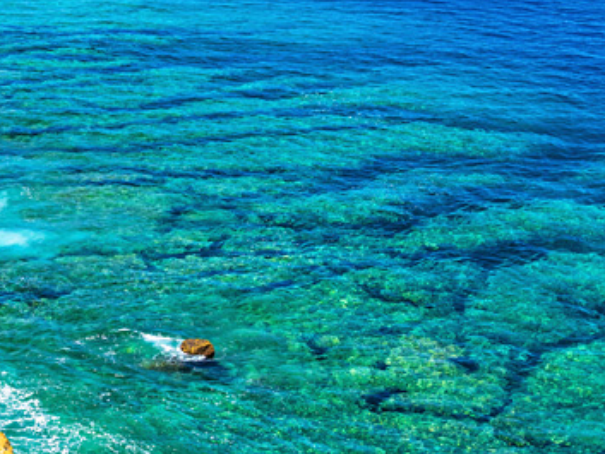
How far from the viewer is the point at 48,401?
26688mm

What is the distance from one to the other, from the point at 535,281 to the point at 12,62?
1314 inches

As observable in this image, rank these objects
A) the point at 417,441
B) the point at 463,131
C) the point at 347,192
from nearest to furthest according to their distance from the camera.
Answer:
the point at 417,441
the point at 347,192
the point at 463,131

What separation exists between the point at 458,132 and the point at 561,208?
9.22 metres

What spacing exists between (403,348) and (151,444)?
357 inches

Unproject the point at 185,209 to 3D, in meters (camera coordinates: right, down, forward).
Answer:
(-4.50, -0.66, 40.49)

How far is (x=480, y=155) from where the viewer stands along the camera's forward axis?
4896cm

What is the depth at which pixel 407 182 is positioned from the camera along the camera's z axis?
4520 centimetres

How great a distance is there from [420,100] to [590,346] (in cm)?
2548

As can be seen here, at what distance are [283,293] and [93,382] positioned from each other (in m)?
8.28

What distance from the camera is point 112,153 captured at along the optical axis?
45614mm

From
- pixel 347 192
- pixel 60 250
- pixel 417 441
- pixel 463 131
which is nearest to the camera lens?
pixel 417 441

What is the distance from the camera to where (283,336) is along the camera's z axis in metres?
31.5

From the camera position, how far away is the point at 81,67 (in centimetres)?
5756

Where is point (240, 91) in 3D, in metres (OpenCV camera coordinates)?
(-3.26, -7.02, 55.46)

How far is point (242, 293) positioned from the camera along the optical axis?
3386 cm

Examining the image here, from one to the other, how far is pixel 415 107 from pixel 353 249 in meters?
18.5

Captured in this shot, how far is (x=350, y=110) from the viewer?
53.8 m

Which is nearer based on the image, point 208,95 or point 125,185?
point 125,185

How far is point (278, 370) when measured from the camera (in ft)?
97.1

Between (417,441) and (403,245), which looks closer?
(417,441)

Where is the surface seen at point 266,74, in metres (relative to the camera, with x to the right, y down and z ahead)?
(-2.04, -8.31, 58.51)
